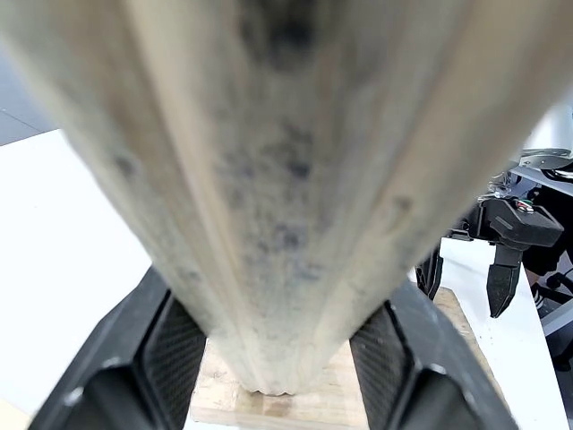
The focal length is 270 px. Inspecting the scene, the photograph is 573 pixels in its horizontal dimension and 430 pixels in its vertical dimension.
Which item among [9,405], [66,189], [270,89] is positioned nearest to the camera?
[270,89]

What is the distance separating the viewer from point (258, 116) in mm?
31

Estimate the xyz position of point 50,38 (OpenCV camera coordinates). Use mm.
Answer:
(-24, -20, 27)

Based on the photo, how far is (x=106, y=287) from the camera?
0.227 m

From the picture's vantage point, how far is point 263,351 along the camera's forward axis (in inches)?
2.93

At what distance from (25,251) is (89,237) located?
0.046m

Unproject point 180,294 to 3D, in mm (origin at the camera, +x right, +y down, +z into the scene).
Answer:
(-23, 14, 59)

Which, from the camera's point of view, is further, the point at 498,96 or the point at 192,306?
the point at 192,306

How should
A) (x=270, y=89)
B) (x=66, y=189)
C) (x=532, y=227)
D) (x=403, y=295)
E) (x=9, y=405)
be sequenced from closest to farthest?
(x=270, y=89) < (x=403, y=295) < (x=9, y=405) < (x=532, y=227) < (x=66, y=189)

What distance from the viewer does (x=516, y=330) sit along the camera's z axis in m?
0.300

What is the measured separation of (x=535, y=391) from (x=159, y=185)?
14.54 inches

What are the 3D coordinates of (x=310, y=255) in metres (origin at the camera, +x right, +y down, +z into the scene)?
(0.004, 0.005, 0.047)

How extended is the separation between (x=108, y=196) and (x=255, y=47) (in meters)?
0.031

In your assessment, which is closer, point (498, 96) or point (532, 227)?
point (498, 96)

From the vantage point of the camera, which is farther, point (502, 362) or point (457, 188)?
point (502, 362)

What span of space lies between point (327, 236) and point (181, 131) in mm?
26

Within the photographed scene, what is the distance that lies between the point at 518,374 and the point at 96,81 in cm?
37.4

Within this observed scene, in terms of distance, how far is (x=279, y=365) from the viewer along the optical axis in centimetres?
8.3

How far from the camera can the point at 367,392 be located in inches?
2.66

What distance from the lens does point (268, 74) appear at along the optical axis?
0.092 ft

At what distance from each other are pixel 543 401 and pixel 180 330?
35.0 centimetres

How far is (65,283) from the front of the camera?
0.220 m

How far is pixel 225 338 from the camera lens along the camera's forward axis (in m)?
0.072
